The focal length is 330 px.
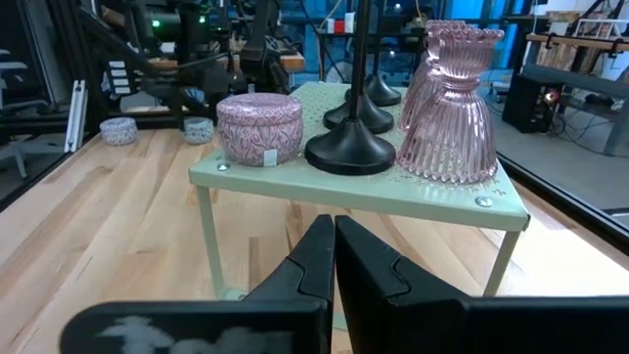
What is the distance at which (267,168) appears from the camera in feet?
0.770

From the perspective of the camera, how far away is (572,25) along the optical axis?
3.049 meters

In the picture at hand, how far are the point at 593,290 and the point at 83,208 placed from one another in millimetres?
585

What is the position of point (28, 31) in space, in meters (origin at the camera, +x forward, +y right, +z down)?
(2.406, -2.106, -1.072)

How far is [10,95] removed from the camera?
7.357ft

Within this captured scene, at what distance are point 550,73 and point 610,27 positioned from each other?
488 millimetres

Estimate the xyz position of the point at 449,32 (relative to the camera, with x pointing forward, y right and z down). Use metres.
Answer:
(0.202, 0.081, -0.087)

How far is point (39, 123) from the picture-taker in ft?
2.244

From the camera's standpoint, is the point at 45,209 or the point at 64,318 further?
the point at 45,209

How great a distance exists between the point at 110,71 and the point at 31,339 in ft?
1.875

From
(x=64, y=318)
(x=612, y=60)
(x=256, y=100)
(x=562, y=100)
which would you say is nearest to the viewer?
(x=256, y=100)

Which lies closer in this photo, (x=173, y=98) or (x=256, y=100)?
(x=256, y=100)

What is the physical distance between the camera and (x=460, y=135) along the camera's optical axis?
8.46 inches

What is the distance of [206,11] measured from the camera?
0.539 metres

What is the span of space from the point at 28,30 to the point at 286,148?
3.188 meters

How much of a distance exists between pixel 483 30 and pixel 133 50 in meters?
0.642

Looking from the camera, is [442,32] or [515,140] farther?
[515,140]

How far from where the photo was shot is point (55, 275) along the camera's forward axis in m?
0.324

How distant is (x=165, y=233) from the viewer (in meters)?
0.389

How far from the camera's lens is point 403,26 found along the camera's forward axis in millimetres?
4250

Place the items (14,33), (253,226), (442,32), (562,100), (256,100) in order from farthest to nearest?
(562,100) > (14,33) > (253,226) > (256,100) > (442,32)

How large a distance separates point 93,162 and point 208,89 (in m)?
0.231

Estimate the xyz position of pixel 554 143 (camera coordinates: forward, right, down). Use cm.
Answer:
(292.6, 209.7, -29.0)
